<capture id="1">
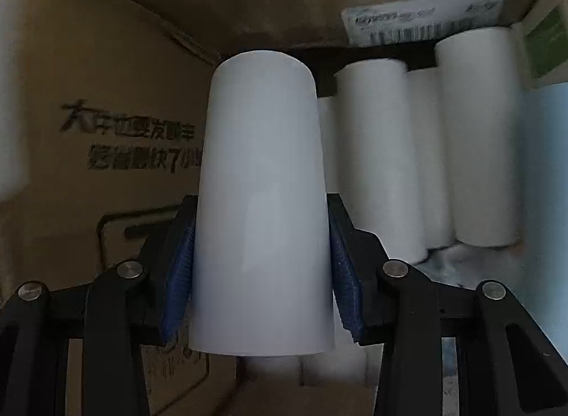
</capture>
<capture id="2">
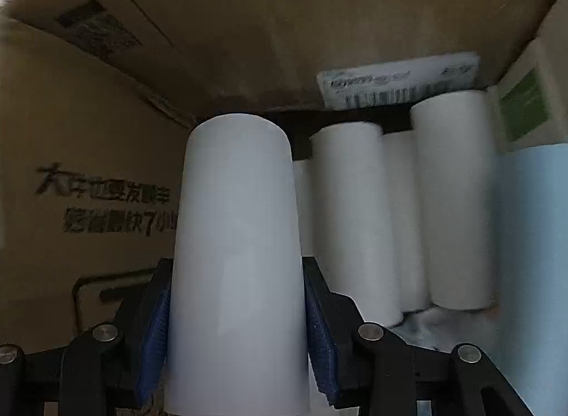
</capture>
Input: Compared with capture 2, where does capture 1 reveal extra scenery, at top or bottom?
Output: Bottom.
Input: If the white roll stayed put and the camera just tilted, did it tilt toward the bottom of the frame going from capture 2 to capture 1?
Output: Yes.
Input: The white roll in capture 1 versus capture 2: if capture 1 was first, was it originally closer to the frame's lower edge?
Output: No.
